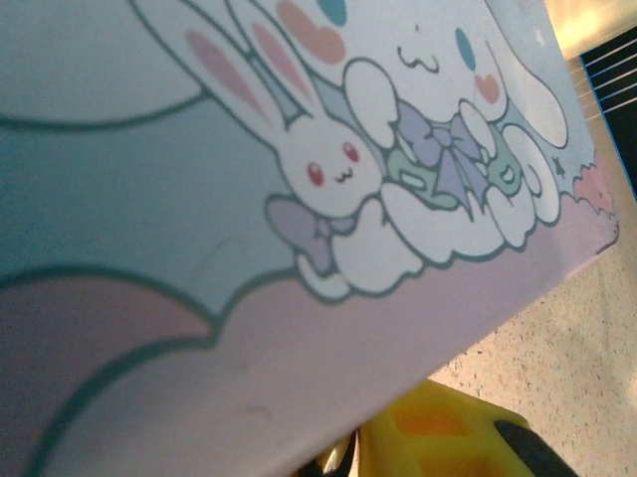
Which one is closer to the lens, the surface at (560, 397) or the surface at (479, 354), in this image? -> That's the surface at (479, 354).
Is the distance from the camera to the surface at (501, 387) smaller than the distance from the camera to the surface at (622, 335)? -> Yes
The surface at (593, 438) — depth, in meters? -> 0.233 m.
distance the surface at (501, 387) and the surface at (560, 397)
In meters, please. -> ~0.067 m
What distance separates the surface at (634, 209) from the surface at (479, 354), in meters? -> Straight line: 0.457 m.
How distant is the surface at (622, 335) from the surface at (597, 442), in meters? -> About 0.127 m.
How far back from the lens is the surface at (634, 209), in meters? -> Somewhere near 0.486 m.
